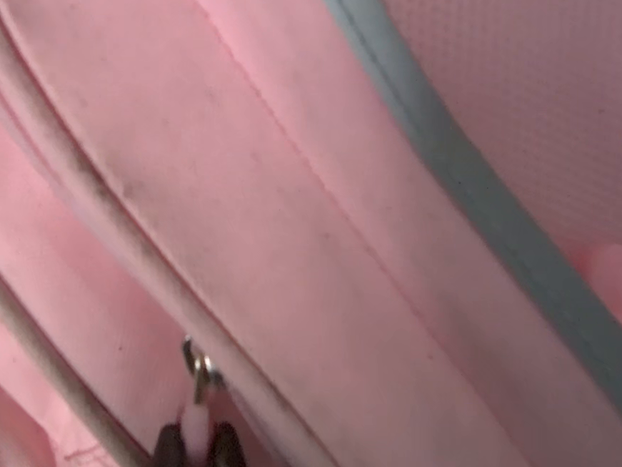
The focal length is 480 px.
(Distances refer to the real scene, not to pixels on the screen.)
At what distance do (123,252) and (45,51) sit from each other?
3.2 centimetres

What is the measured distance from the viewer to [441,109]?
0.270 feet

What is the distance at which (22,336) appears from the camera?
90 millimetres

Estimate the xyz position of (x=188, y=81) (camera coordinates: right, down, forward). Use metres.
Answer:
(-0.019, -0.022, 0.070)

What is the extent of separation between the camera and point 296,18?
0.072 metres

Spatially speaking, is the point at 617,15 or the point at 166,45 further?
the point at 617,15

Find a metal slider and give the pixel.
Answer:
[203, 372]

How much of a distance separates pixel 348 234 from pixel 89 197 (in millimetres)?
43

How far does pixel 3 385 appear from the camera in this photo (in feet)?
0.332

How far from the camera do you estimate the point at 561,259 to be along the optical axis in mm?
97

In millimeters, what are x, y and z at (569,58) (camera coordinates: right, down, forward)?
(42, -28, 90)

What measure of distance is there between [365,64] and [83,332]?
0.070 m

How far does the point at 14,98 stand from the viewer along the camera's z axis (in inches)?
2.48

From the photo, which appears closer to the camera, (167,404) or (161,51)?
(161,51)

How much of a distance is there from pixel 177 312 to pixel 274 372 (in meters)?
0.019

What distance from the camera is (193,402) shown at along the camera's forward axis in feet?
0.291

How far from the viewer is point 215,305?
0.079 m
